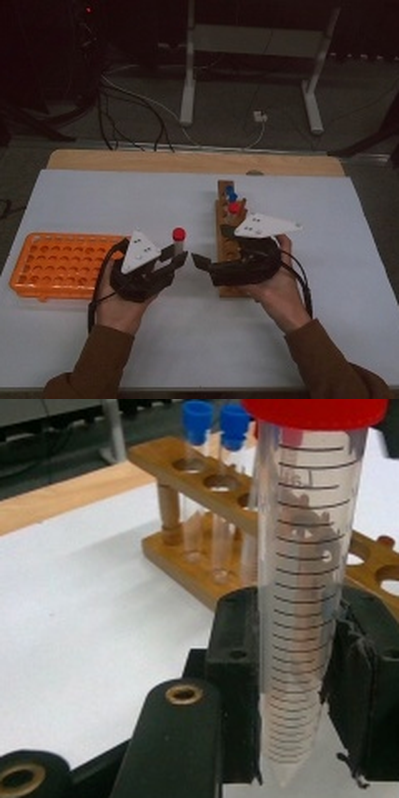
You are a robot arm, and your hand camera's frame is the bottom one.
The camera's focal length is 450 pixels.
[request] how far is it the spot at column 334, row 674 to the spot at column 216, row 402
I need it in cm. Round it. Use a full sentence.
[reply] Going straight from the spot at column 334, row 674 to the spot at column 216, row 402 covers 262 cm.
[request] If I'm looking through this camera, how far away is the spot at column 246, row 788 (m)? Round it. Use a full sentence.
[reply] From where the picture was taken, the spot at column 246, row 788 is about 0.21 m away.
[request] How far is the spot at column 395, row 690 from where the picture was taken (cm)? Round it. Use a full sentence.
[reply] The estimated depth of the spot at column 395, row 690 from the camera is 7 cm.
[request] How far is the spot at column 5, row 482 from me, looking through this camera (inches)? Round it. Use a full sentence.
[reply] Measured from the camera, the spot at column 5, row 482 is 72 in away.
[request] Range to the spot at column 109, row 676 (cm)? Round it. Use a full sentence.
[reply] From the viewpoint of this photo, the spot at column 109, row 676 is 26 cm away.
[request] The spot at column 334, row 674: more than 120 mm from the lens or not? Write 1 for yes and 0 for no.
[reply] 0
